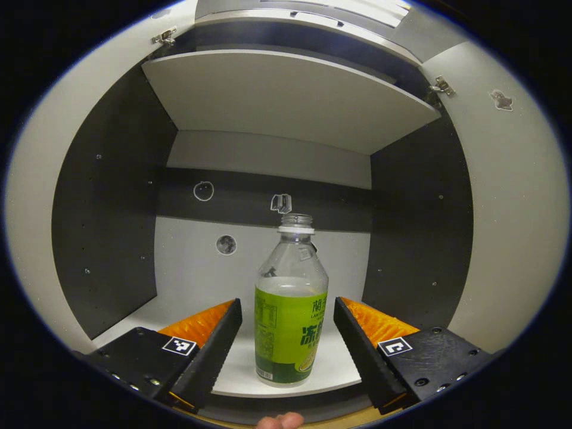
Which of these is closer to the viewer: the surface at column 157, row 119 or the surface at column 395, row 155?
The surface at column 157, row 119
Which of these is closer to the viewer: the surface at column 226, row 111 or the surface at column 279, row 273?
The surface at column 279, row 273
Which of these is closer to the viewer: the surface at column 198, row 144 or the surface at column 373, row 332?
The surface at column 373, row 332
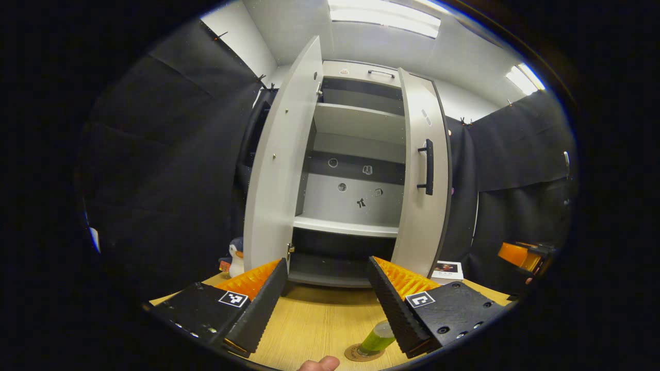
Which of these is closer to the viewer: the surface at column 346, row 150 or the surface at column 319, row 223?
The surface at column 319, row 223
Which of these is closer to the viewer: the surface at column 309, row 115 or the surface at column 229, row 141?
The surface at column 309, row 115
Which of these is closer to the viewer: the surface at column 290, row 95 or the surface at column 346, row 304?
The surface at column 290, row 95
